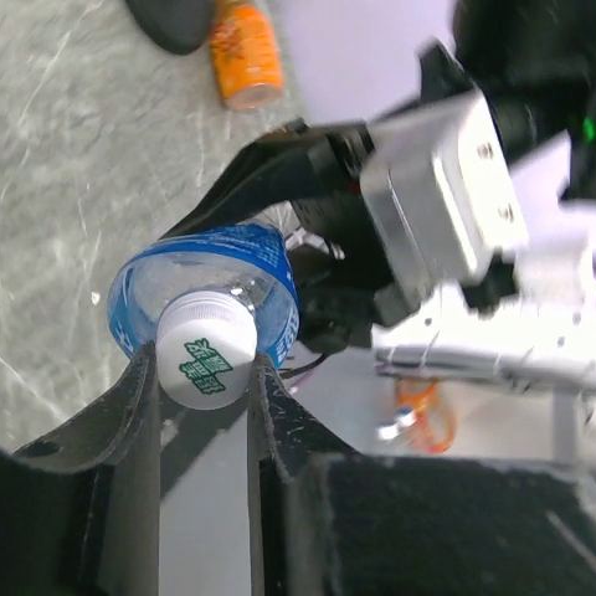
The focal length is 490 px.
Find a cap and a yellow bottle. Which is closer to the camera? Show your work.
Cap: at (205, 347), depth ≈ 14.3 cm
Yellow bottle: at (243, 46), depth ≈ 48.4 cm
Compare the depths: 14.3 < 48.4
Closer to the camera: cap
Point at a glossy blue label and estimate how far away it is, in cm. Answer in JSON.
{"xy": [252, 242], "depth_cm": 19.3}
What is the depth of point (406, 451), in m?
0.819
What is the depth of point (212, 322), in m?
0.140
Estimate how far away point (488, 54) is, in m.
0.191
